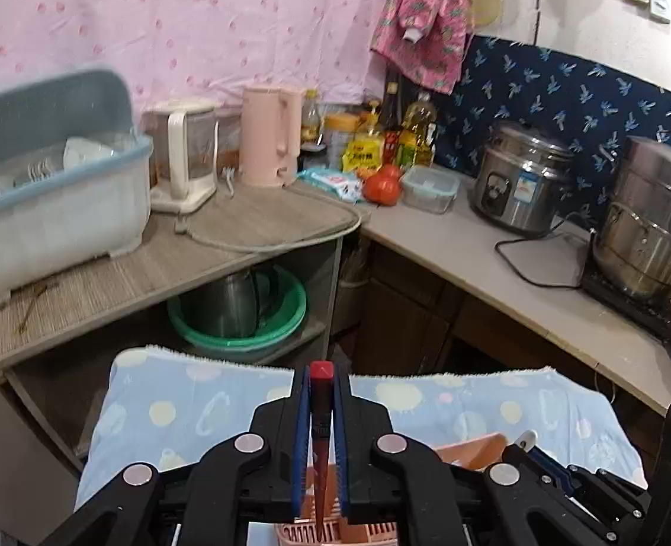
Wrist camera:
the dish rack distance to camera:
38.4 cm.
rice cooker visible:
True.
